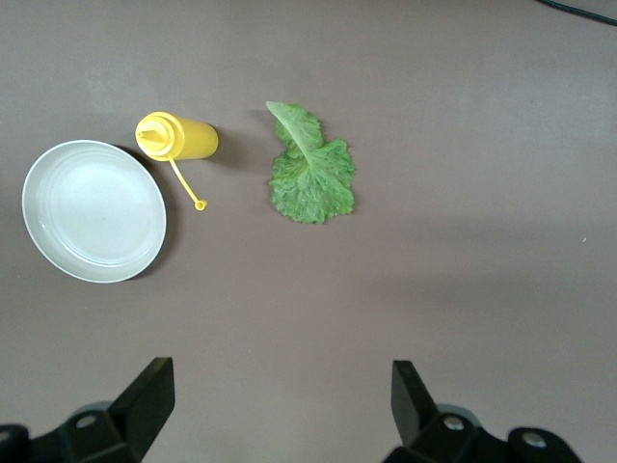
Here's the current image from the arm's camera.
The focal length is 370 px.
Prompt: If someone behind the camera can't find the yellow squeeze bottle at [178, 138], should I say check to the right or left of the green lettuce leaf?
[A] right
[B] left
Response: B

Prompt: If a finger tracing straight across the picture must touch the yellow squeeze bottle at [178, 138] before the green lettuce leaf, does it start from the right or left?
[A] right
[B] left
Response: B

